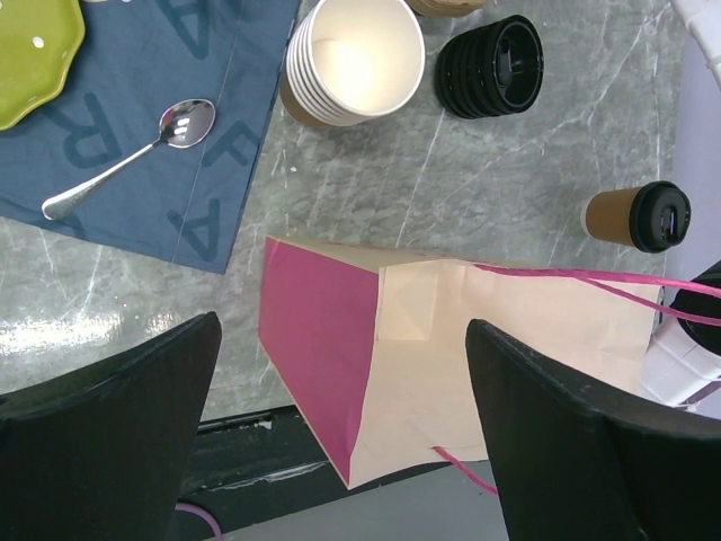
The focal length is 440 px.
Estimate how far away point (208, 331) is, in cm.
13.8
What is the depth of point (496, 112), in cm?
45.2
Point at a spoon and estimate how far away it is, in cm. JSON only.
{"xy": [186, 123], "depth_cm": 39.4}
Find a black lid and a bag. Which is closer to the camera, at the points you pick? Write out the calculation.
Black lid: at (659, 216), depth ≈ 51.6 cm
Bag: at (364, 324), depth ≈ 21.6 cm
Depths: 21.6 < 51.6
Closer: bag
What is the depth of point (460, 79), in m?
0.45
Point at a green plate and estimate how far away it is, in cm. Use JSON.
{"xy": [41, 30], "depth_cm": 34.9}
